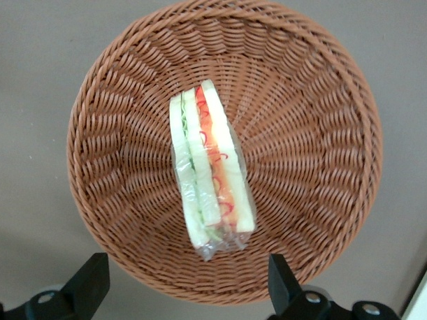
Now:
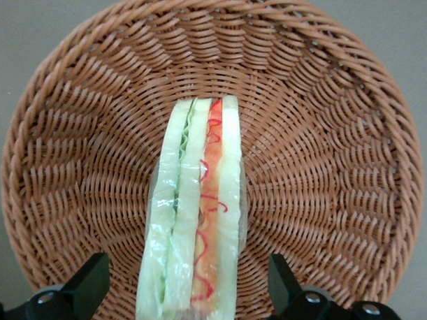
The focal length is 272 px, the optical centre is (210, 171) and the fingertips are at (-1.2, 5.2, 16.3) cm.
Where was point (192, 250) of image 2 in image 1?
[212, 187]
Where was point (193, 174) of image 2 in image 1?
[197, 142]
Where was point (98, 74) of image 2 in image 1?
[110, 101]
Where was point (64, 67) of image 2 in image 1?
[88, 105]
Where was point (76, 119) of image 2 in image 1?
[106, 139]
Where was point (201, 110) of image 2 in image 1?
[189, 98]
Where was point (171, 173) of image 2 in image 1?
[183, 147]
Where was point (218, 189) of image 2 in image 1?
[217, 146]
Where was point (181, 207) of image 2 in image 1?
[196, 164]
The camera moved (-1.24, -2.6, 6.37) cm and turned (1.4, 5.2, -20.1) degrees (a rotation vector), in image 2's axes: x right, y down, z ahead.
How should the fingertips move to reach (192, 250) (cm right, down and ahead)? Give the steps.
In image 1: (212, 187)
Lens distortion: small
Corrected for the turn = (212, 187) rotated by (-1.4, -5.2, 20.1) degrees = (181, 189)
Parallax in y = 189 − 250 = -61 px
Pixels from centre = 189 − 171 = 18 px
Depth = (focal length × move down − pixels from centre × move ahead) ÷ parallax = (272 × (-2.6) − 18 × 6.37) ÷ (-61) = (-707.2 − 114.66) ÷ (-61) = -821.86 ÷ (-61) = 13.5 cm
Right of the camera = (x − centre x) × depth ÷ focal length = (192 − 210) × 13.5 ÷ 272 = -0.9 cm
Down from the camera = (y − centre y) × depth ÷ focal length = (250 − 171) × 13.5 ÷ 272 = 3.9 cm
From the fingertips = (right, down, depth) − fingertips = (-0.9, 3.9, 13.5) − (-1.2, 5.2, 16.3) = (0.3, -1.3, -2.8) cm
Is that point where the fingertips would close? maybe
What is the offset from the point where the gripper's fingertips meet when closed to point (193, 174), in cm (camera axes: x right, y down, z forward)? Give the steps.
In image 1: (197, 142)
Lens distortion: small
Corrected for the turn = (197, 142) rotated by (-1.4, -5.2, 20.1) degrees = (182, 141)
Parallax in y = 141 − 174 = -33 px
Pixels from centre = 141 − 171 = -30 px
Depth = (focal length × move down − pixels from centre × move ahead) ÷ parallax = (272 × (-2.6) − (-30) × 6.37) ÷ (-33) = (-707.2 − (-191.1)) ÷ (-33) = -516.1 ÷ (-33) = 15.6 cm
Right of the camera = (x − centre x) × depth ÷ focal length = (193 − 210) × 15.6 ÷ 272 = -1.0 cm
Down from the camera = (y − centre y) × depth ÷ focal length = (174 − 171) × 15.6 ÷ 272 = 0.2 cm
From the fingertips = (right, down, depth) − fingertips = (-1.0, 0.2, 15.6) − (-1.2, 5.2, 16.3) = (0.2, -5.0, -0.7) cm
Is that point where the fingertips would close? no
